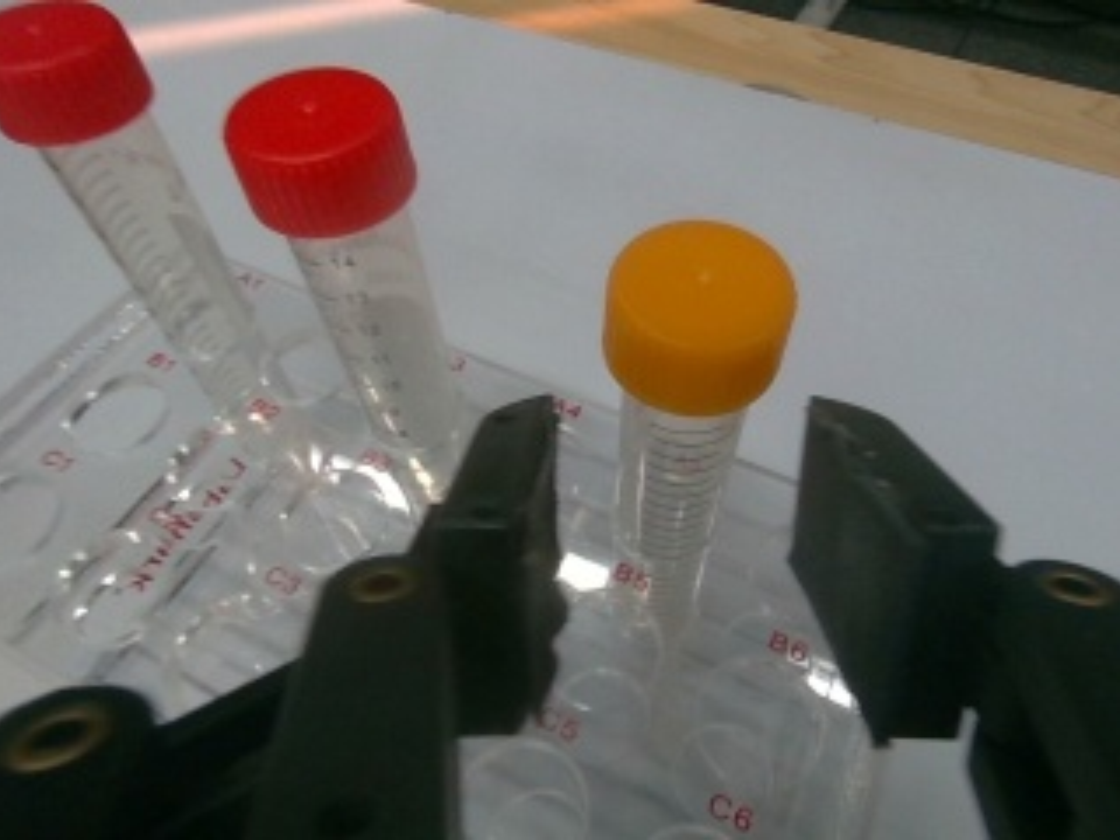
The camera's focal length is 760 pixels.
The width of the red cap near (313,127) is 2 centimeters.
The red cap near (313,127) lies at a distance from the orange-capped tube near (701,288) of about 5 centimeters.
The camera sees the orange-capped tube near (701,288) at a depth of 8 centimeters.
